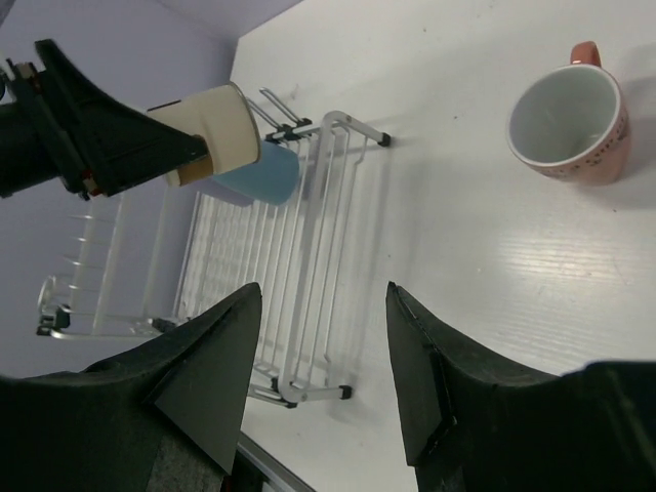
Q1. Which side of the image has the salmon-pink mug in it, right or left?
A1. Right.

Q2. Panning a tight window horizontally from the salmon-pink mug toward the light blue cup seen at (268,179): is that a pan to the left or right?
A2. Left.

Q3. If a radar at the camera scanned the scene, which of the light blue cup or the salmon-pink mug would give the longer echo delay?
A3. The light blue cup.

